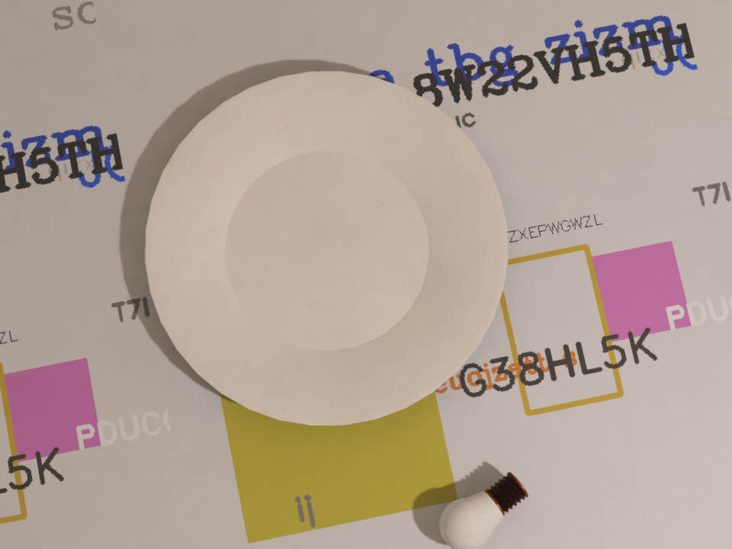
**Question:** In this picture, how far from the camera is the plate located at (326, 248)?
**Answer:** Around 924 mm.

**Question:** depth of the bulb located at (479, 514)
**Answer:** Around 875 mm.

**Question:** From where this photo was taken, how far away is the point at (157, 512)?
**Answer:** Around 899 mm.

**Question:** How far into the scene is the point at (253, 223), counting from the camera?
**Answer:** Around 926 mm.

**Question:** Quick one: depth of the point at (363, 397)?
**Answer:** Around 898 mm.

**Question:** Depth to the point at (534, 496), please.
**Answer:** Around 902 mm.

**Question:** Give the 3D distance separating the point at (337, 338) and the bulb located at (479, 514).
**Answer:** Around 121 mm.

